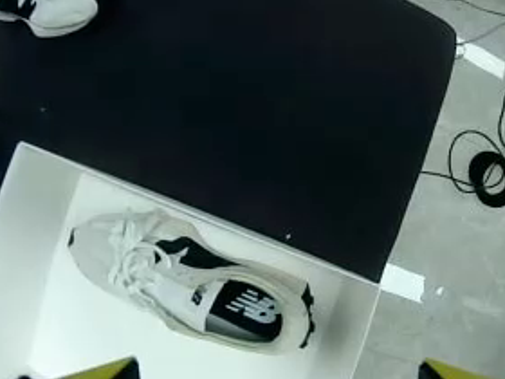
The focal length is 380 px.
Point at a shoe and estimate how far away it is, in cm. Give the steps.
Location: (148, 258)
Opposite edges: (170, 326), (208, 248)
Size in the image = √((208 - 170)² + (326 - 248)²) = 87 px
Physical size ≈ 8.9 cm
Depth = focal length × physical size / size in the image = 380 × 8.9 / 87 = 38.9 cm
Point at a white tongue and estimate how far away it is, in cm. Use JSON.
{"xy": [188, 304], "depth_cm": 34.7}
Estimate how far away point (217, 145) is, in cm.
45.0
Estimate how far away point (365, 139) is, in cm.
44.4
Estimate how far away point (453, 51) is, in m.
0.445
